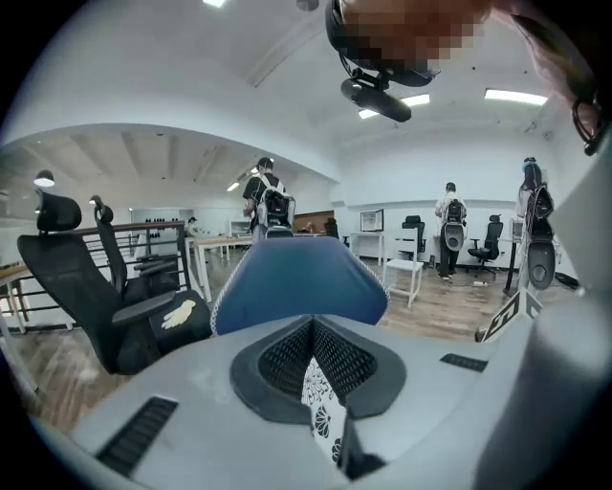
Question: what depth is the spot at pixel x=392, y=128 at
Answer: 238.2 cm.

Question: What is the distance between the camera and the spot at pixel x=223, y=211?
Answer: 532.8 cm.

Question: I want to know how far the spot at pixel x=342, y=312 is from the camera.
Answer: 35.3 cm.

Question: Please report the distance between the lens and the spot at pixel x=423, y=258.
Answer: 268.3 cm.

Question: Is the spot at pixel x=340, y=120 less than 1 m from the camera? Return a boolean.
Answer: False

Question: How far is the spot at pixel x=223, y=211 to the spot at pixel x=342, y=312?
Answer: 631.3 cm.

